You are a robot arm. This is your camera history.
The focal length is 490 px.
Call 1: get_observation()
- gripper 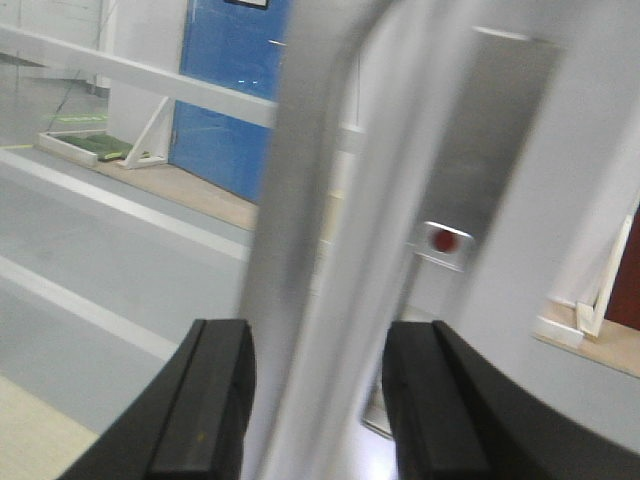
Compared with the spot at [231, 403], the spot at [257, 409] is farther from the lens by 7.3 inches.
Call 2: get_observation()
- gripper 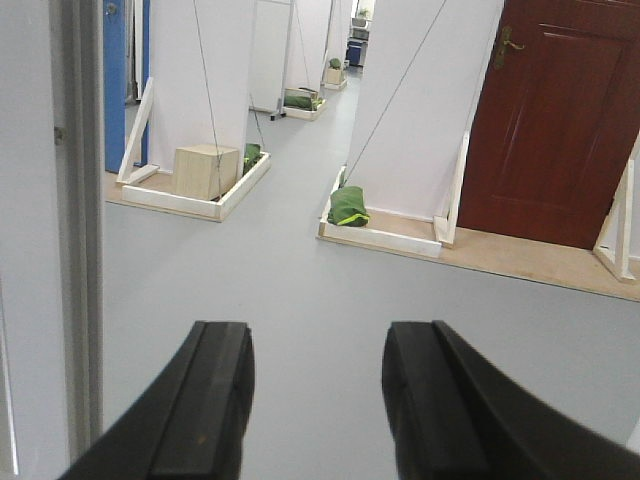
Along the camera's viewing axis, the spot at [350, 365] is 65.9 inches out.
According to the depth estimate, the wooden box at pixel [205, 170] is 104.7 inches from the camera.
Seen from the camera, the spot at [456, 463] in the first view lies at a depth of 2.8 inches.
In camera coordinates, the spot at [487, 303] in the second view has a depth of 87.3 inches.
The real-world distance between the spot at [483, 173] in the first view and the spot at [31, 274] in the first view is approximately 9.0 inches.
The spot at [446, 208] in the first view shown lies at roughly 8.5 inches from the camera.
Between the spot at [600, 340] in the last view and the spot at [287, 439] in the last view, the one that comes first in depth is the spot at [287, 439] in the last view.
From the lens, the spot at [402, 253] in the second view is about 100.8 inches away.
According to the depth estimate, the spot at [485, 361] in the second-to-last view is 3.7 inches from the camera.
